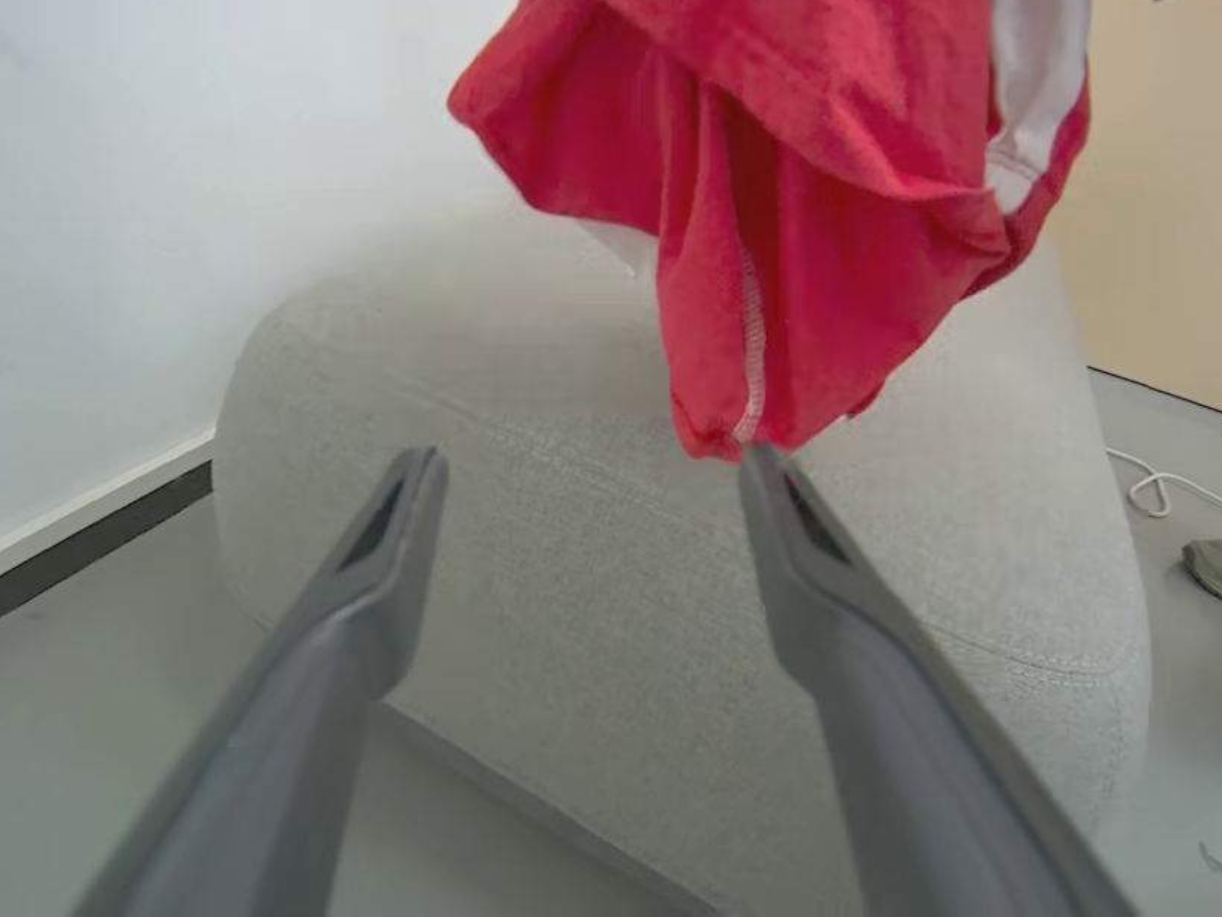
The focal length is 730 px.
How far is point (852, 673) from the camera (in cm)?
6.9
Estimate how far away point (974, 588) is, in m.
0.333
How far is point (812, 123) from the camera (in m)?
0.194
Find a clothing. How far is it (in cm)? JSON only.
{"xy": [776, 80], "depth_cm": 19.8}
